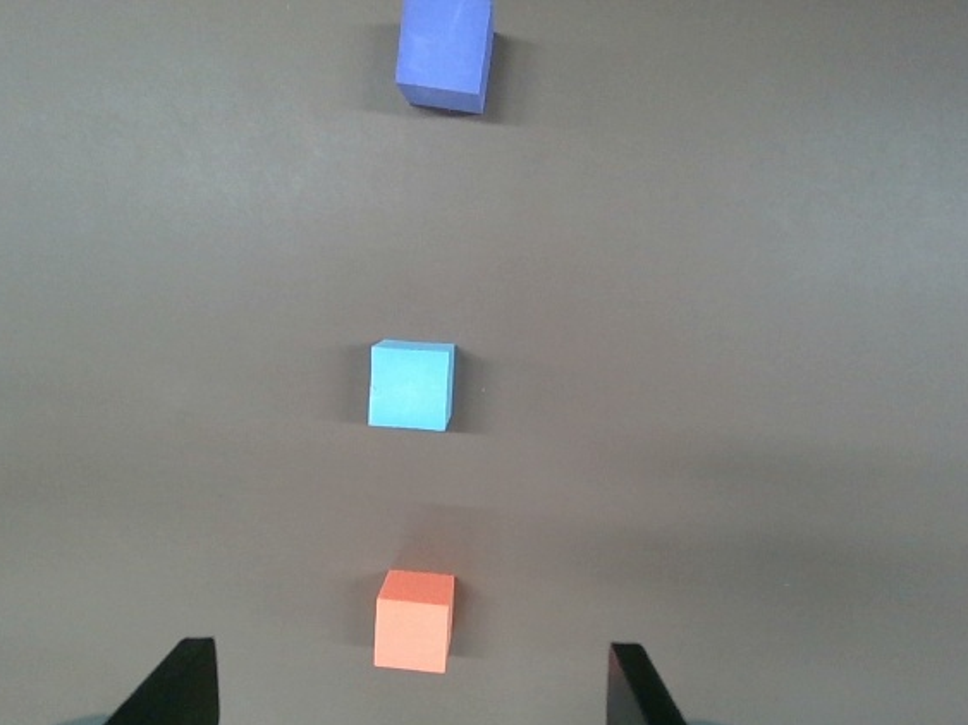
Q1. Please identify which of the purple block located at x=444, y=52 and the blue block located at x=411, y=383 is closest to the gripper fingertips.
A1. the blue block

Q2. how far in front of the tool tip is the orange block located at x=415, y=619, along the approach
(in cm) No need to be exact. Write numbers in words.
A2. thirty-seven centimetres

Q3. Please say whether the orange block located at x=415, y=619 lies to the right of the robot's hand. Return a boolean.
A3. false

